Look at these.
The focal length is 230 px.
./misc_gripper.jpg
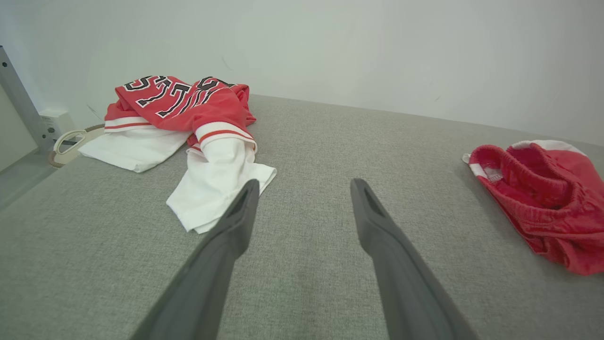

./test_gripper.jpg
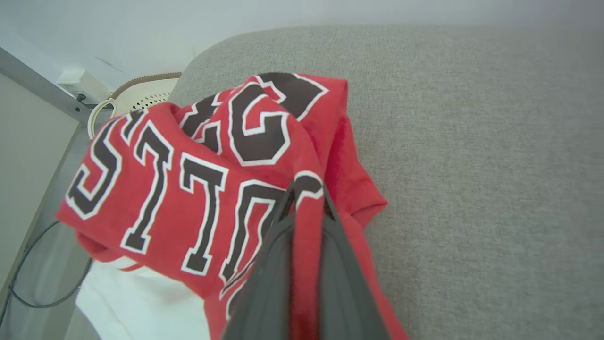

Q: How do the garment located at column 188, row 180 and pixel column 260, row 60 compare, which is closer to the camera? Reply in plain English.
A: The garment located at column 188, row 180 sits closer.
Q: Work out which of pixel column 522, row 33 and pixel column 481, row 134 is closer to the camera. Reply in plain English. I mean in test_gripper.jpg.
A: Should be pixel column 481, row 134.
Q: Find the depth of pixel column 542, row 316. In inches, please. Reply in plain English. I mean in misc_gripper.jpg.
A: 5.8 inches or so.
